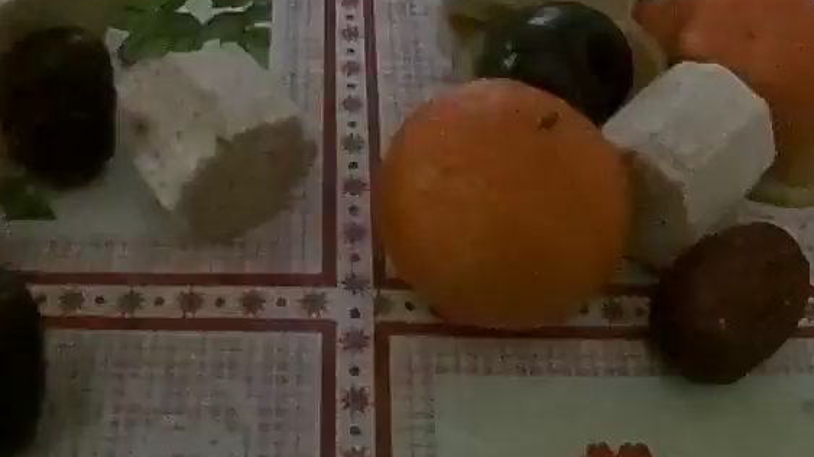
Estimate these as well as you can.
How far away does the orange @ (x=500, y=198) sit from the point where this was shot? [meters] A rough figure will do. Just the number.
0.11

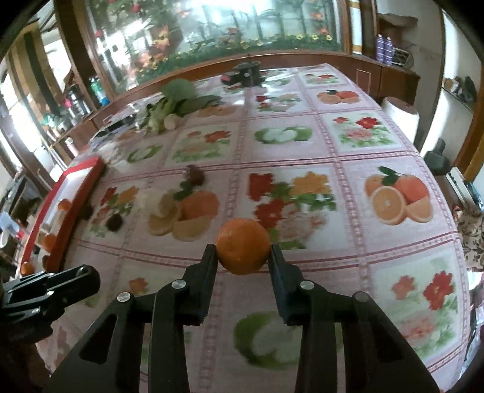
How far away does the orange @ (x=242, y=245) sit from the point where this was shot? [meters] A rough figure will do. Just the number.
0.10

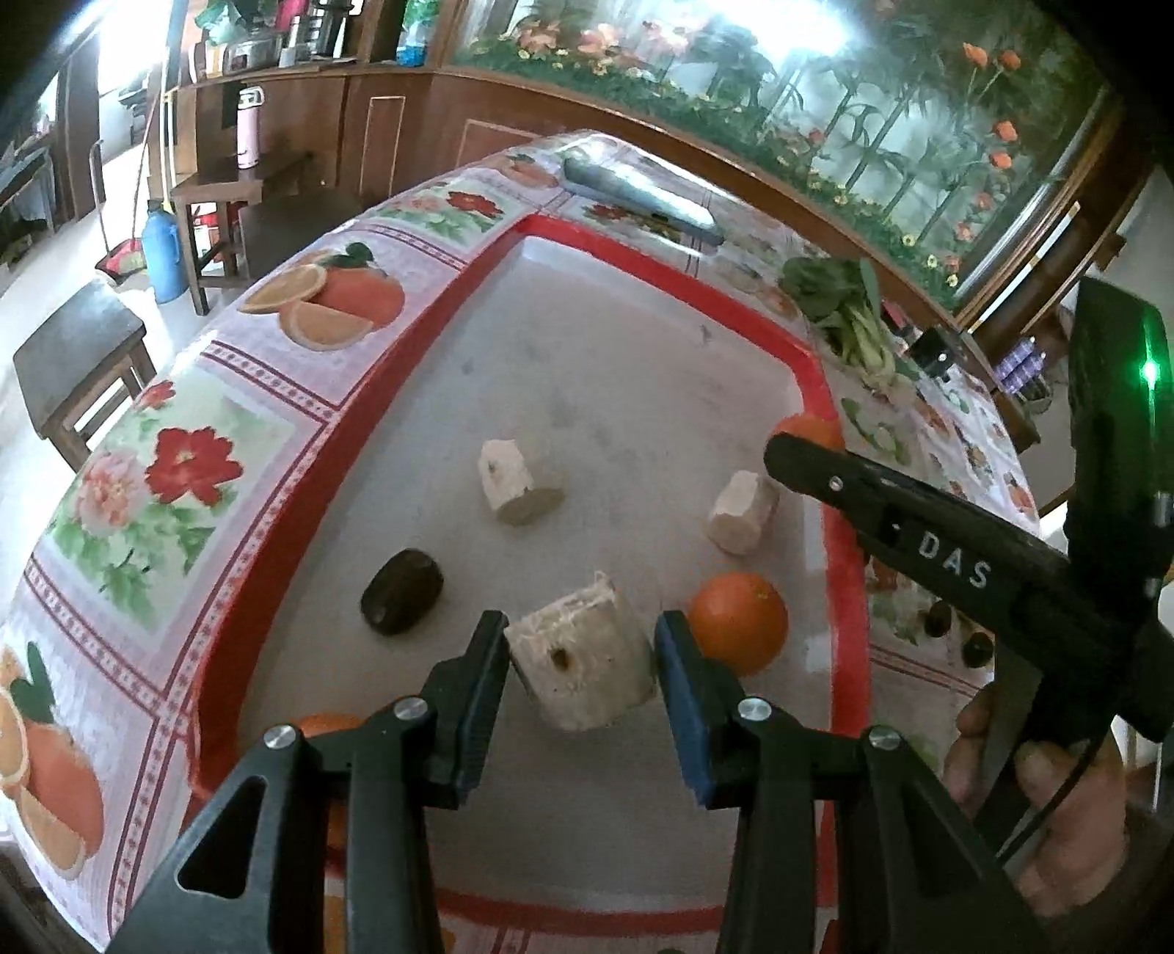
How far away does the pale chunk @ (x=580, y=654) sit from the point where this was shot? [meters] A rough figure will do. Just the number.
0.09

